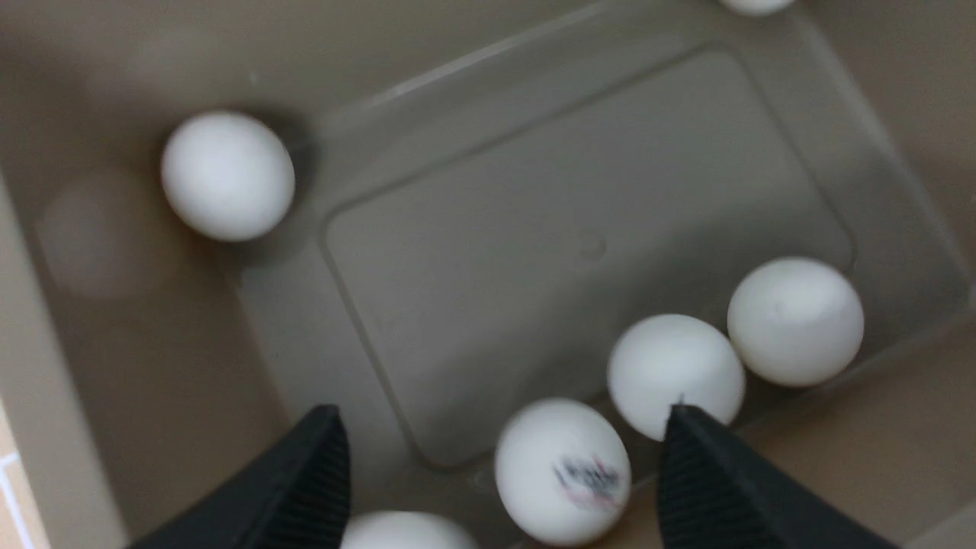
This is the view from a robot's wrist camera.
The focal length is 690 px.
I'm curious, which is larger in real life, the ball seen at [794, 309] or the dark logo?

the ball

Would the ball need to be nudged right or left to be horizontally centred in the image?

left

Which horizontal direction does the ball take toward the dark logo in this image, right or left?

left

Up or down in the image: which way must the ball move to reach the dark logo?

down

